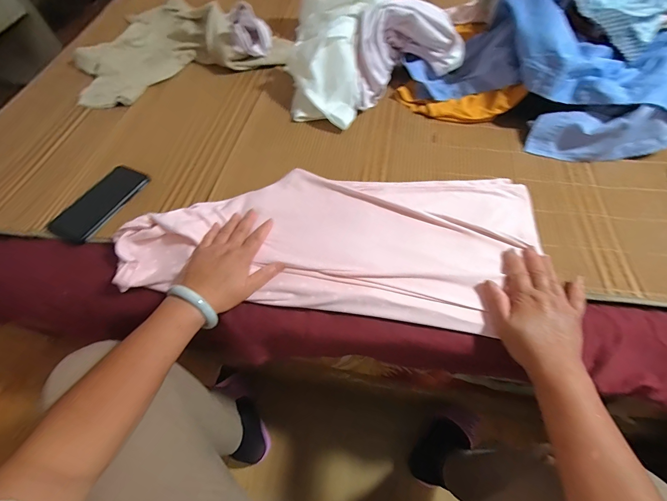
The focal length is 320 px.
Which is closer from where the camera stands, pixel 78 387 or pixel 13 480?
pixel 13 480

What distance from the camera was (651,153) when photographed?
563 millimetres

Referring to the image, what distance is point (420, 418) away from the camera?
71.9cm

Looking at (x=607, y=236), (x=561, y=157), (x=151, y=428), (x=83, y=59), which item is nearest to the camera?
(x=151, y=428)

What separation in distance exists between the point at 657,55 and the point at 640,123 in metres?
0.128

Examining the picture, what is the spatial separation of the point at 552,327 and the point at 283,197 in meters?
0.411

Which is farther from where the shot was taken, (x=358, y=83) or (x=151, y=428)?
(x=358, y=83)

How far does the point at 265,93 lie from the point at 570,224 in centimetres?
63.5

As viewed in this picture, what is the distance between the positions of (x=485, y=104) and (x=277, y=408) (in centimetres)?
80.4

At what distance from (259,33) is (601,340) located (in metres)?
0.846

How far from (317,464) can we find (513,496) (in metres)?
0.483

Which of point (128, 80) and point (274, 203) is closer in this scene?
point (274, 203)

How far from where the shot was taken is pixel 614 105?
53.2cm

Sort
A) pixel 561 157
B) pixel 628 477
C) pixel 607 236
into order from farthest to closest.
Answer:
pixel 561 157, pixel 607 236, pixel 628 477

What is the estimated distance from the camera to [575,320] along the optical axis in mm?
392

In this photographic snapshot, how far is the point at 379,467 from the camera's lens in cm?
71.0

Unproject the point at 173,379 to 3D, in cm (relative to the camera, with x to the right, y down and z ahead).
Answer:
(-24.8, 19.9, 49.2)

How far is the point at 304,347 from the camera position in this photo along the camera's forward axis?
485 millimetres

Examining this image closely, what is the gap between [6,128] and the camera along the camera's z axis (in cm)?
65.4

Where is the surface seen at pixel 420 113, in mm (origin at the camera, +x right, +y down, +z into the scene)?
(177, -279, 647)

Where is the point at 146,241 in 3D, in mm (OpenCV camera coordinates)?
(-283, -14, 482)

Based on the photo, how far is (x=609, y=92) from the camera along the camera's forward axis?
53.0 cm

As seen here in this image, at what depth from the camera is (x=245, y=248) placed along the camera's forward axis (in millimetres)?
467
